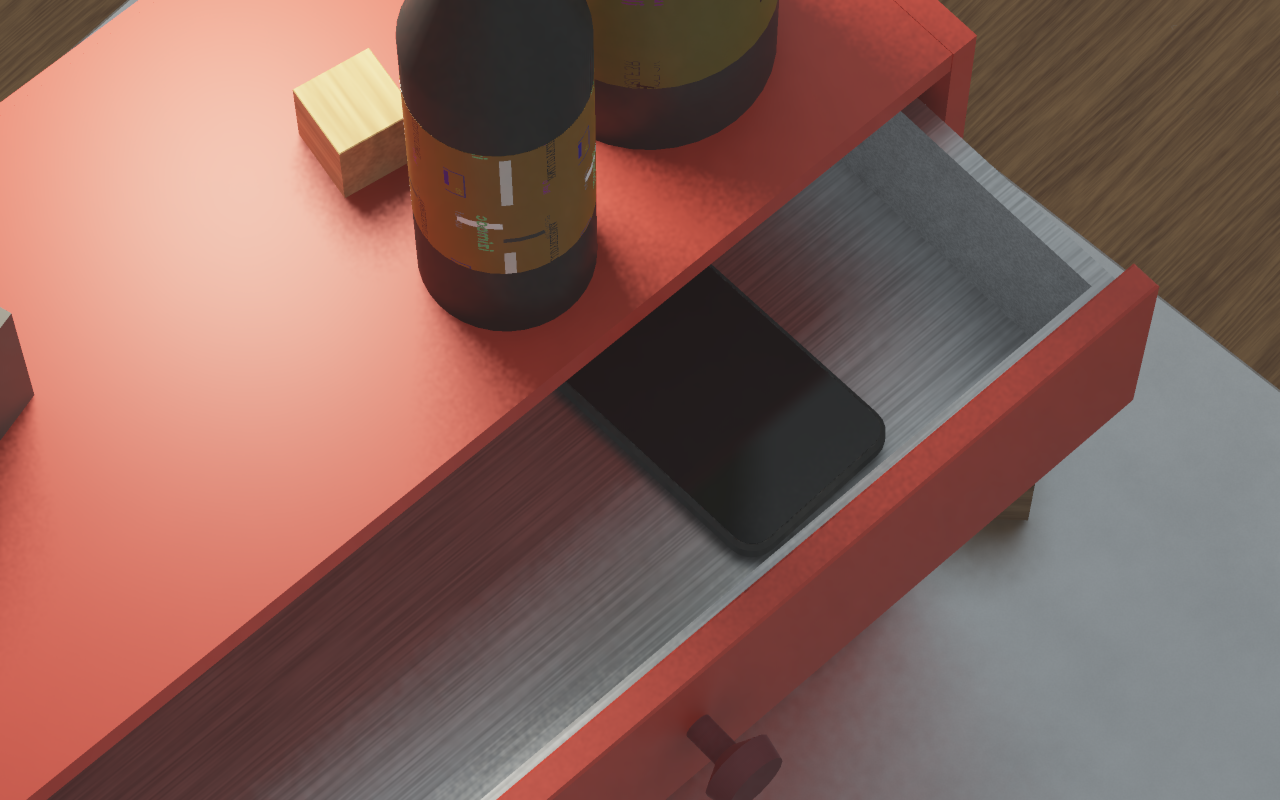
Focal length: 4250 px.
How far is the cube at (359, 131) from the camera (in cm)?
146.4
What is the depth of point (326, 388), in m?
1.388
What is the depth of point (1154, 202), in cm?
288.1
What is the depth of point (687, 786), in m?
1.767
